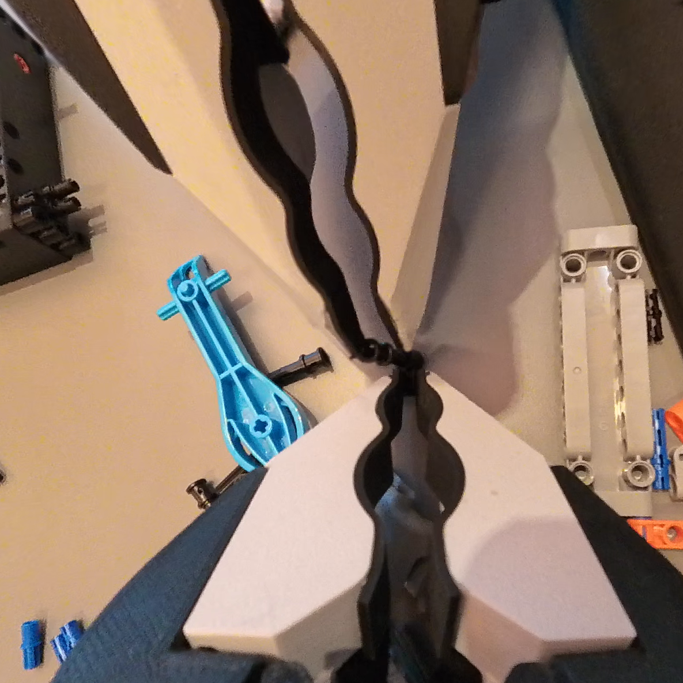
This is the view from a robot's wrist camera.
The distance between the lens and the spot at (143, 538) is 0.168m.
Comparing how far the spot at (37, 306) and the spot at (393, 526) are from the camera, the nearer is the spot at (393, 526).
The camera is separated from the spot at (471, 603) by 0.060m.
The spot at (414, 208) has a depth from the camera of 0.108m.
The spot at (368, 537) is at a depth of 0.074m.
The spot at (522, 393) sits 0.141m from the camera.
